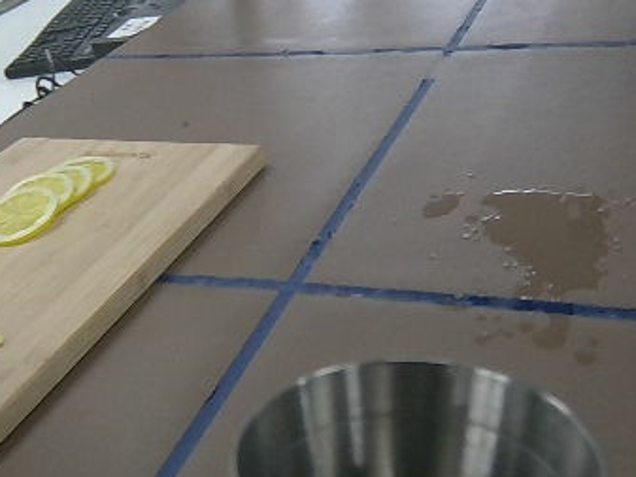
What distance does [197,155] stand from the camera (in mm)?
678

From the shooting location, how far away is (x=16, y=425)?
0.46m

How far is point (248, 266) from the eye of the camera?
561mm

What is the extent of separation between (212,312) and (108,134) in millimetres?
329

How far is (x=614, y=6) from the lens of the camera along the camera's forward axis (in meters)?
0.86

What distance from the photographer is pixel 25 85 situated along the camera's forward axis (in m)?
1.29

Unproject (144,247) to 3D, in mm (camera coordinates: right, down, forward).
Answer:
(-112, 6, 569)

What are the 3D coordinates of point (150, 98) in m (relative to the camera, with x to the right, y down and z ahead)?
(-0.163, -0.136, 0.861)

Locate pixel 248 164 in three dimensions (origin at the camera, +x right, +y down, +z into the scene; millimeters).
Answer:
(-52, -55, 662)

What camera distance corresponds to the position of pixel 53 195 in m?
0.64

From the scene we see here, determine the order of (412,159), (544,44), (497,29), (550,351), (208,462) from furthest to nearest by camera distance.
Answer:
(497,29)
(544,44)
(412,159)
(550,351)
(208,462)

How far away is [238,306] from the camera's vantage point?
52.5 cm

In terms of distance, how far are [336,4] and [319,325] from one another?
0.62 meters

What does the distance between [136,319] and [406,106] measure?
0.32 meters

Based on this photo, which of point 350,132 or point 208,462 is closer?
point 208,462

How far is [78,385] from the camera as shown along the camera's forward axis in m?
0.48

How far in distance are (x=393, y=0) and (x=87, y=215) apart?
523 millimetres

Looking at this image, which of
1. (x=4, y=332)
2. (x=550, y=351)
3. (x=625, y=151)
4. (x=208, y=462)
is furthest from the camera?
(x=625, y=151)

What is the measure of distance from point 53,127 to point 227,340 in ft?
1.39

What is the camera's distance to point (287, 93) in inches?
31.96

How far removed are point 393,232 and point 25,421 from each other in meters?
0.25

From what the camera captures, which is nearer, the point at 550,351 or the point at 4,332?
the point at 550,351

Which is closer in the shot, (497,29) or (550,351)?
(550,351)
